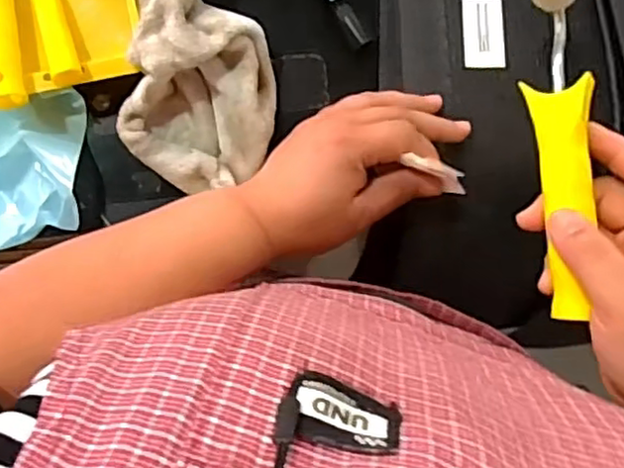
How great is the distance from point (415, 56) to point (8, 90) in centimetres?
28.3

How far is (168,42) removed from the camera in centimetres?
40.0

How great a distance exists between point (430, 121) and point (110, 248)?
21.7 cm

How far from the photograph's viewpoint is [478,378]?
0.962 ft

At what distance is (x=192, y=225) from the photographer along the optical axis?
0.39 meters

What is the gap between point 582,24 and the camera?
0.46 m

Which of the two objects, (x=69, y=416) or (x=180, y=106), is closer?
(x=69, y=416)

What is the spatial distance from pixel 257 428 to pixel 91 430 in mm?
53

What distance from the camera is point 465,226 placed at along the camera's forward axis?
459 millimetres

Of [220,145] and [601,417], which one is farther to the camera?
[220,145]

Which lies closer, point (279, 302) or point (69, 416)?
point (69, 416)

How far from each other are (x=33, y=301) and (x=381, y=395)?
0.639 ft

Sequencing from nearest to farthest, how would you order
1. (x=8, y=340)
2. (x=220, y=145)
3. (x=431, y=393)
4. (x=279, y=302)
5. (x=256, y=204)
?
(x=431, y=393) < (x=279, y=302) < (x=8, y=340) < (x=256, y=204) < (x=220, y=145)

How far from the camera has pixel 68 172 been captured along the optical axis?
1.379ft

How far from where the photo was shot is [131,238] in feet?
1.25

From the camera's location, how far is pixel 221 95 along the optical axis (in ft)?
1.43

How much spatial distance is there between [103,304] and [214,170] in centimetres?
13.0

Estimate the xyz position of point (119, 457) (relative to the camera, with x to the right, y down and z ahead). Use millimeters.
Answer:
(-58, 66, 196)

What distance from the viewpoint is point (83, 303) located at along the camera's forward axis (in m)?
0.35

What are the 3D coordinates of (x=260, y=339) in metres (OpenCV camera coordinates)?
(-0.021, 0.038, 0.249)

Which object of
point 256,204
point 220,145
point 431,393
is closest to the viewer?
point 431,393

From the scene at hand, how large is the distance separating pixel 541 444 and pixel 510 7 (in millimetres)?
312

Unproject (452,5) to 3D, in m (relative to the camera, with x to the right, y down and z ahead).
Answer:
(0.096, -0.162, 0.466)
